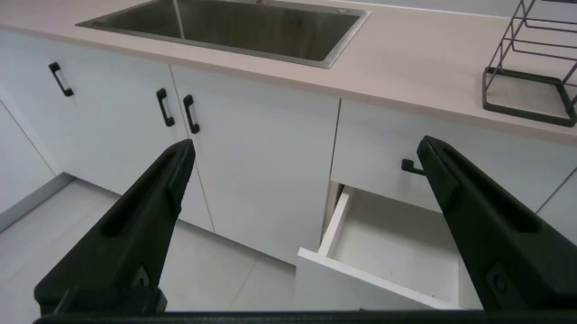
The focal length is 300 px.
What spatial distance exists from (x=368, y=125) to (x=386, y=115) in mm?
38

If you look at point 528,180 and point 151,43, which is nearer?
point 528,180

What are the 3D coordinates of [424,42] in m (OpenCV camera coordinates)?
(0.308, -0.278, 0.652)

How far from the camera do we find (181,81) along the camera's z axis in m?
0.63

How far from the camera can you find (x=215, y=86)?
59.9 cm

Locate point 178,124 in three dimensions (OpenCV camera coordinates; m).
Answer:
(-0.269, -0.103, 0.720)

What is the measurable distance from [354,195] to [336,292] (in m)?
0.32

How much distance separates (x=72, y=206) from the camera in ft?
3.81

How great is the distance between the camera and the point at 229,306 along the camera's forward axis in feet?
3.04

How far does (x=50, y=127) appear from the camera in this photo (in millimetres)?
990

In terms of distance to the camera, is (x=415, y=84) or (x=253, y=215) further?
(x=253, y=215)

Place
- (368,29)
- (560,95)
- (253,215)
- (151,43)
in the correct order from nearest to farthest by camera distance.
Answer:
(560,95)
(151,43)
(368,29)
(253,215)

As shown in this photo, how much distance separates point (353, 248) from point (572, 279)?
0.67 m

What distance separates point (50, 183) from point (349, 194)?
3.991ft

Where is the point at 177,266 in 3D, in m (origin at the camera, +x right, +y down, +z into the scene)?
(-0.380, 0.348, 1.008)

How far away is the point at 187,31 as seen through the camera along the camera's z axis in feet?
3.28

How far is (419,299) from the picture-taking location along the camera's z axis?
46.2cm

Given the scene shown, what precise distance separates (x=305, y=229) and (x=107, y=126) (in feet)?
2.11

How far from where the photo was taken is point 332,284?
53.6cm

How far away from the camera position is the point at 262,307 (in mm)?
928

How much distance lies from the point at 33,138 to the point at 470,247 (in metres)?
1.39

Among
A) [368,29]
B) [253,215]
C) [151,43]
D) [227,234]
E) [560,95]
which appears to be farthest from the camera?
[227,234]

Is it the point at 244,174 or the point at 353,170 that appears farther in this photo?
the point at 244,174
